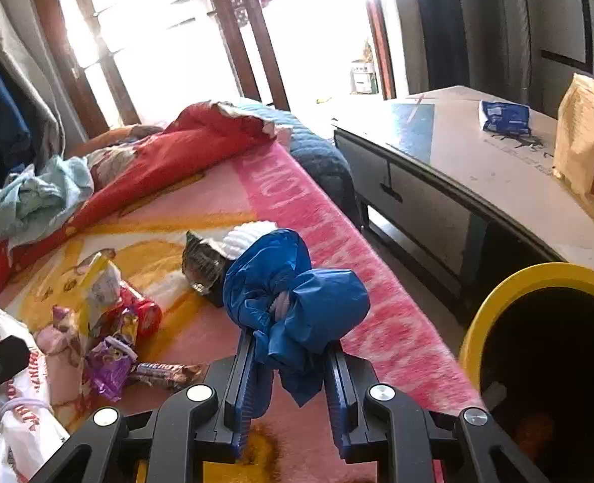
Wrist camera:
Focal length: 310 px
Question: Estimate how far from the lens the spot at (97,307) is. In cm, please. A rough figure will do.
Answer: 23

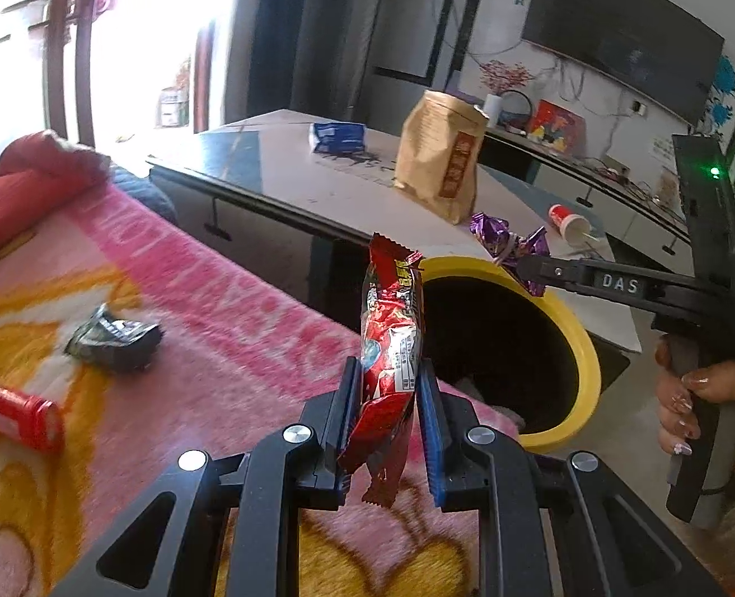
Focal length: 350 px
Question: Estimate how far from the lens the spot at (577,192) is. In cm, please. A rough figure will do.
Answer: 153

